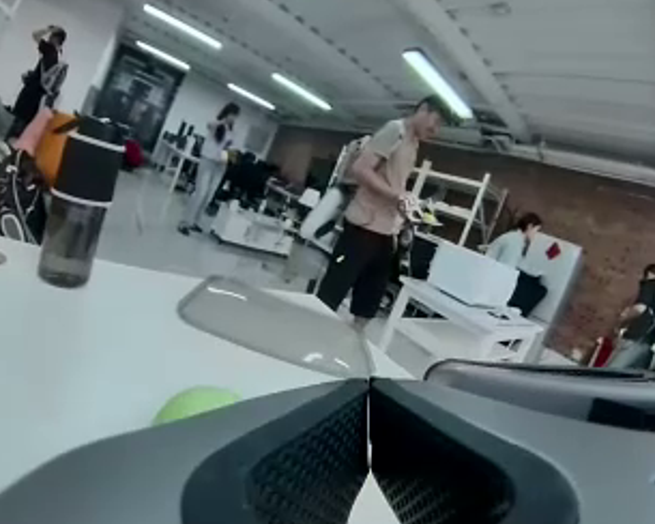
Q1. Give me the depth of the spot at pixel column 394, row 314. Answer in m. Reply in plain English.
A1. The spot at pixel column 394, row 314 sits about 1.7 m away.

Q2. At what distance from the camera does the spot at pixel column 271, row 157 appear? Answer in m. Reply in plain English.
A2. About 6.1 m from the camera.

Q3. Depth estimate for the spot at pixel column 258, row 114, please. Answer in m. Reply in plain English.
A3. 5.9 m, roughly.

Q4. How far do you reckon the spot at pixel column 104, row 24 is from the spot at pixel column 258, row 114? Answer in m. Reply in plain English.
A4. roughly 3.2 m

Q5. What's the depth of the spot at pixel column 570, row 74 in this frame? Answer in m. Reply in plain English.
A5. Roughly 2.1 m.

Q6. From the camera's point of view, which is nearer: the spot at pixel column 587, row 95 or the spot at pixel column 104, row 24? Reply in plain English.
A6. I'd say the spot at pixel column 587, row 95.

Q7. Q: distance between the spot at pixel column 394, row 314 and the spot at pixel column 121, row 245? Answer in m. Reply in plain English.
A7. ~2.3 m

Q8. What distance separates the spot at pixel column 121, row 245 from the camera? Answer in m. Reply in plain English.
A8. It's roughly 2.6 m from the lens.

